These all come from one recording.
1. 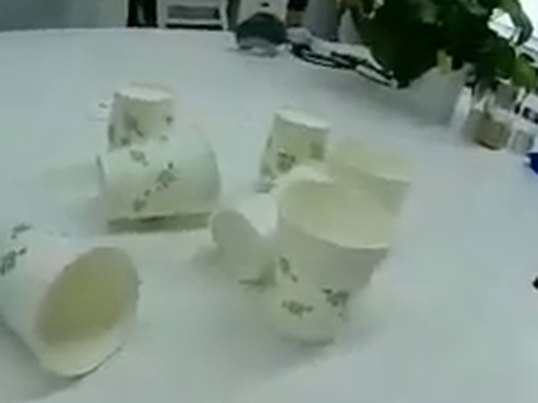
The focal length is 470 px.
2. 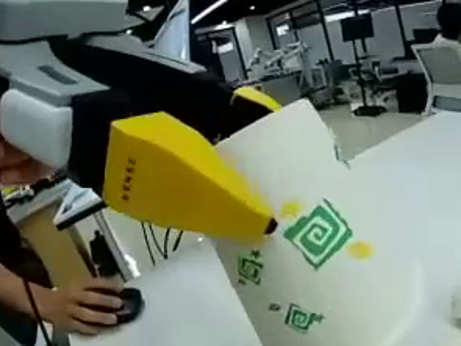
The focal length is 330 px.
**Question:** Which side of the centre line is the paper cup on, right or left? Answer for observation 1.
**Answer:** left

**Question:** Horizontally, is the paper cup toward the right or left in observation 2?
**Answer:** right

